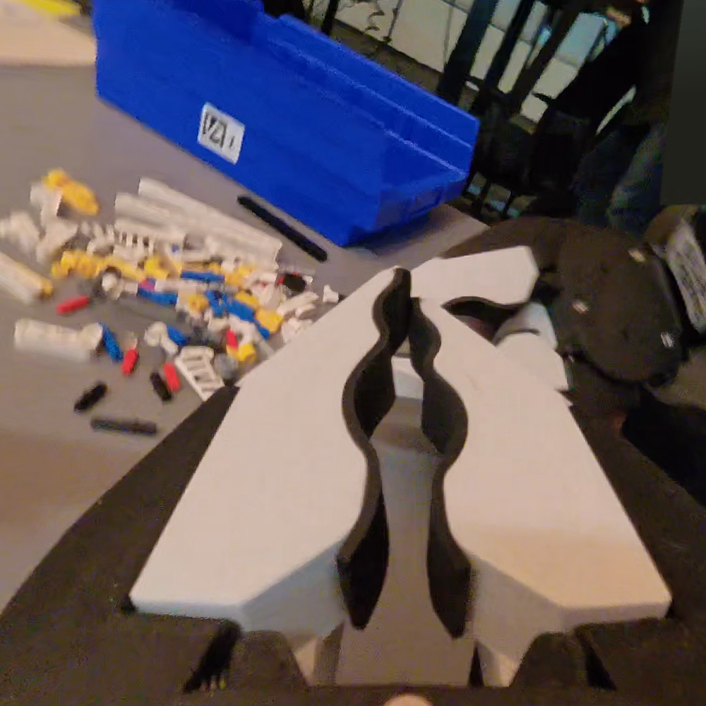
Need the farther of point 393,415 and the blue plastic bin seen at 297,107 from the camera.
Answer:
The blue plastic bin seen at 297,107.
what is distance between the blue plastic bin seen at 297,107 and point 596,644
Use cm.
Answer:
About 41.6 centimeters.
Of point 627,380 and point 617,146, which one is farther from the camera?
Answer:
Point 617,146.
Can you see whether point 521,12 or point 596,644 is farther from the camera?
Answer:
Point 521,12.
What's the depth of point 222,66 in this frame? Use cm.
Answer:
About 43.2 centimeters.
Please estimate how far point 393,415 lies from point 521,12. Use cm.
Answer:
About 255.2 centimeters.
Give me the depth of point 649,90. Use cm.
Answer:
About 164.3 centimeters.
